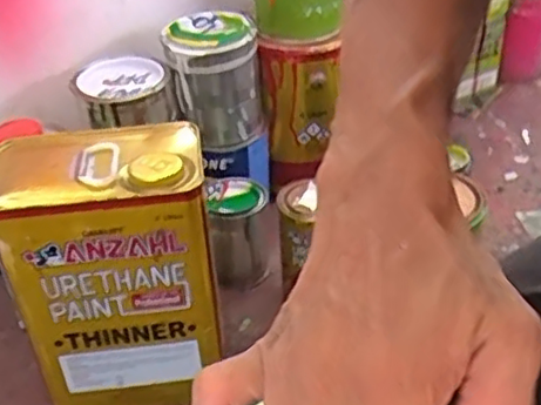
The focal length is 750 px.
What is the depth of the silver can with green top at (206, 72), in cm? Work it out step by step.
Opposite edges: (211, 10), (211, 150)
Actual size ≈ 15.2 cm
Size in pixels = 150 − 10 = 140 px
Depth = focal length × actual size / size in pixels = 750 × 15.2 / 140 = 81.4 cm
